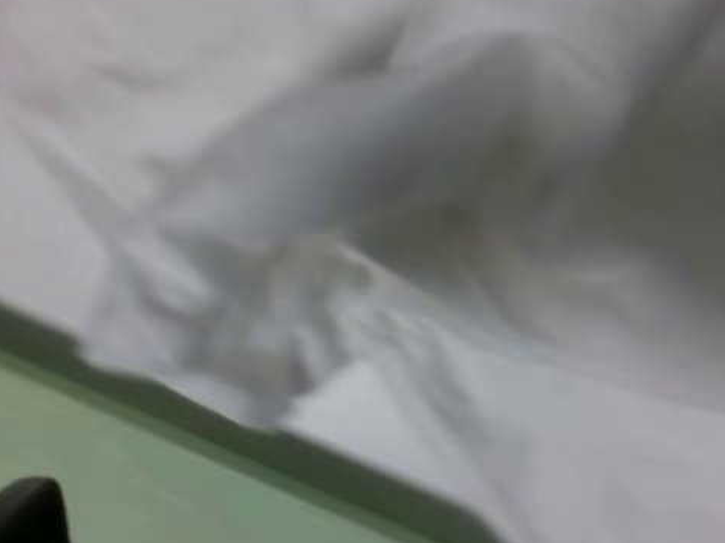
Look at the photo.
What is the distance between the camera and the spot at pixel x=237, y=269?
0.22 m.
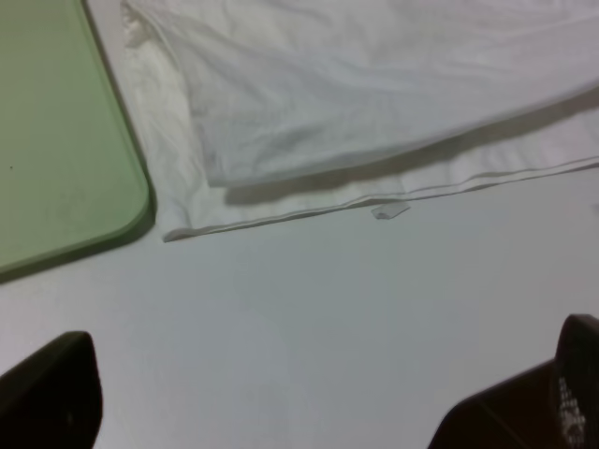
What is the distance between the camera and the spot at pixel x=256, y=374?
0.36 m.
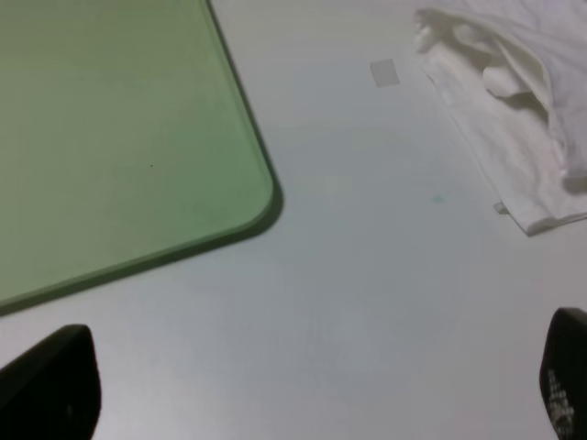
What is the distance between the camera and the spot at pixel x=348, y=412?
0.35 m.
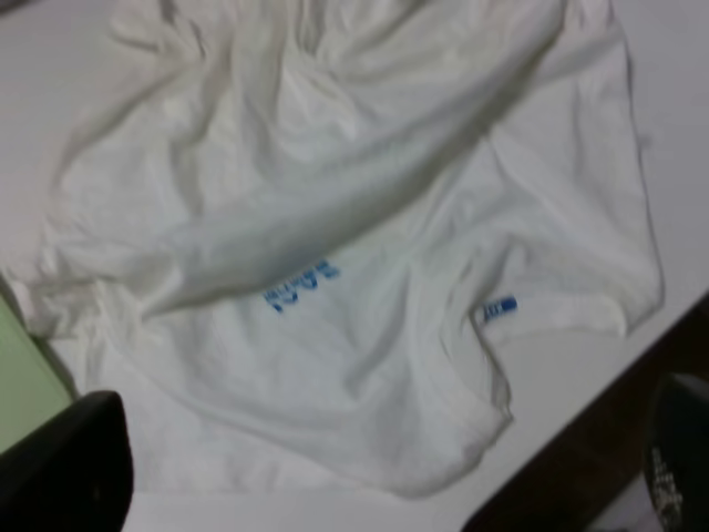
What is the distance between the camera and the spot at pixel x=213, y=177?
0.51 m.
